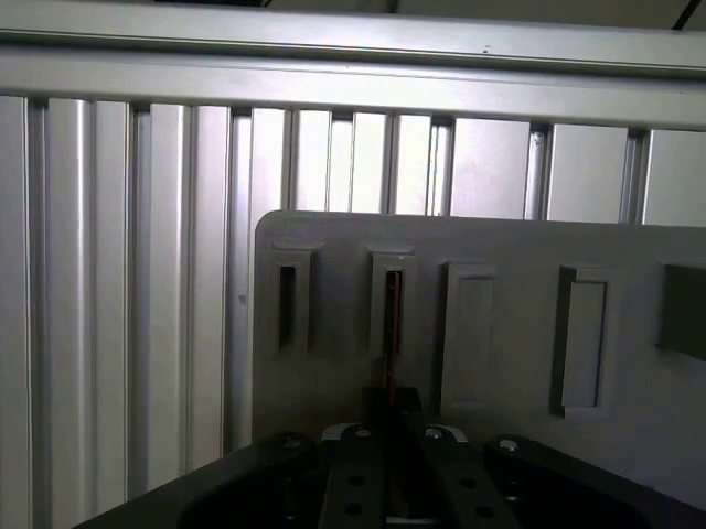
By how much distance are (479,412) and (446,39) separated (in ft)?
0.481

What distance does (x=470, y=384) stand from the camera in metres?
0.164

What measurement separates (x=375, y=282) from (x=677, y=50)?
15.1 centimetres

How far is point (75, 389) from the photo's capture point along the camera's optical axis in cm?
17.8

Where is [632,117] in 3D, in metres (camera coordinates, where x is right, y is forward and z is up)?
(0.111, 0.171, 0.060)

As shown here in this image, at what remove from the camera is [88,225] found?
0.173m

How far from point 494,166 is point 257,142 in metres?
0.094

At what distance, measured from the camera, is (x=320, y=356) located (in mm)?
168

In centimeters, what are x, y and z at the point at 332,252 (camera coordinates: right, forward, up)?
(-0.8, 16.5, 0.6)

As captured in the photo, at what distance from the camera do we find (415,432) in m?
0.121

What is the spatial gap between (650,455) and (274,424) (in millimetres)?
153

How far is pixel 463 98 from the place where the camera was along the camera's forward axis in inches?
6.69

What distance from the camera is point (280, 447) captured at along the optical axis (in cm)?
10.7

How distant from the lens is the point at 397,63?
172 mm

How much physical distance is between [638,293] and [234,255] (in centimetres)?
16.0

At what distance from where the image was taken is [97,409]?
17.9cm

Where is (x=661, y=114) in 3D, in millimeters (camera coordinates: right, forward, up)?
(122, 172, 62)

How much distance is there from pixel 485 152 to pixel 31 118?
7.10 inches
